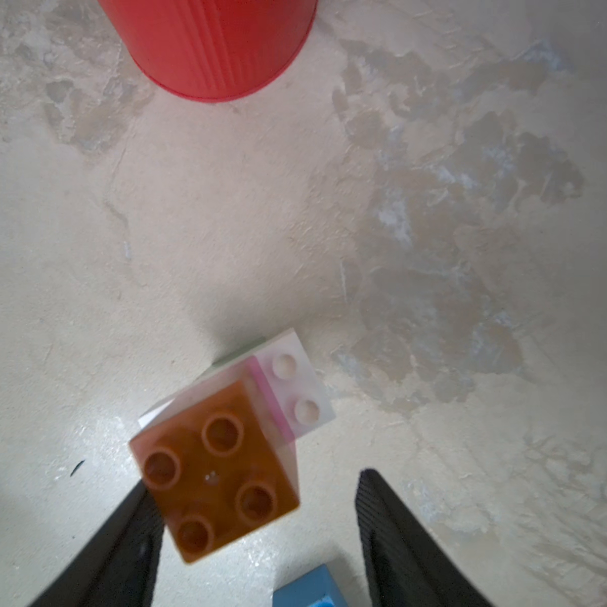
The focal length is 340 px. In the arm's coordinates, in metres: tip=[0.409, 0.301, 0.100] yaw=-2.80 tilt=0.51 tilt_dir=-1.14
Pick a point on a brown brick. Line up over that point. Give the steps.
Brown brick: pixel (220, 486)
Where the gripper would land: (263, 495)
Offset right in the picture ~ -0.010 m
Offset up in the picture ~ 0.007 m
Picture right, in the arm's axes = (cos(yaw), sin(yaw)) = (cos(-2.80), sin(-2.80)) = (-0.942, -0.335)
Picture up, in the arm's axes = (-sin(yaw), cos(yaw)) = (0.335, -0.942)
Move = offset right * picture right + offset up * picture up = -0.010 * (-0.942, -0.335) + 0.007 * (0.335, -0.942) = (0.012, -0.003) m
New position = tip + move = (0.409, 0.301) + (0.012, -0.003) = (0.421, 0.298) m
Distance to move = sqrt(0.012**2 + (-0.003)**2) = 0.012 m
Already lined up (within 0.02 m)? 0.012 < 0.02, so yes
